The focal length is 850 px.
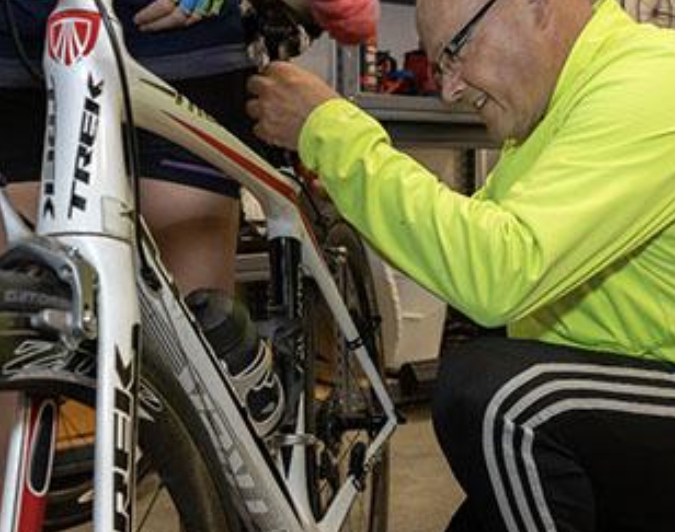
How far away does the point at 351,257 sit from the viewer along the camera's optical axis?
1339 millimetres

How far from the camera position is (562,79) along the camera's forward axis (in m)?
1.05

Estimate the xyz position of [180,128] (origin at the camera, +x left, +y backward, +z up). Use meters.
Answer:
(0.14, -0.79, 0.13)

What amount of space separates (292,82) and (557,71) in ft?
1.08

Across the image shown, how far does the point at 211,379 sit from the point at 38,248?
0.27m

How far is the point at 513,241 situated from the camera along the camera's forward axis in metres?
0.87

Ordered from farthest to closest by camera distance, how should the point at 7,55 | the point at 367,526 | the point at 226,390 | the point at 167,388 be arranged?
the point at 367,526 > the point at 7,55 > the point at 226,390 > the point at 167,388

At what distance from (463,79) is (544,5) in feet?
0.42

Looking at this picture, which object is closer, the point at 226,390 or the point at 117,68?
the point at 117,68

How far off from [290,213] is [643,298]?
0.45 m

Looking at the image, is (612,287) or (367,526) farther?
(367,526)

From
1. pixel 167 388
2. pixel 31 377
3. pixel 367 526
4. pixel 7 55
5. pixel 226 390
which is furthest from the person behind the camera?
pixel 367 526

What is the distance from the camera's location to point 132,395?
0.59 metres

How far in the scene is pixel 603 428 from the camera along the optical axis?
960 mm

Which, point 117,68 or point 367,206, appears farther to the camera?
point 367,206

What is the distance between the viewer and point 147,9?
2.85ft

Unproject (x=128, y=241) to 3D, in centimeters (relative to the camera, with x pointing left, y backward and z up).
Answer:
(16, -63, 2)

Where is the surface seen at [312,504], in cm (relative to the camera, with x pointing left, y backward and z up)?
(3, -107, -30)

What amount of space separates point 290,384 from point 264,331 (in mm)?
82

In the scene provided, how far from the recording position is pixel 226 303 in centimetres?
87

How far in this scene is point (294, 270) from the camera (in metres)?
1.09

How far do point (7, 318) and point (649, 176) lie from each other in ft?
2.19

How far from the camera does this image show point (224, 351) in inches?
33.4
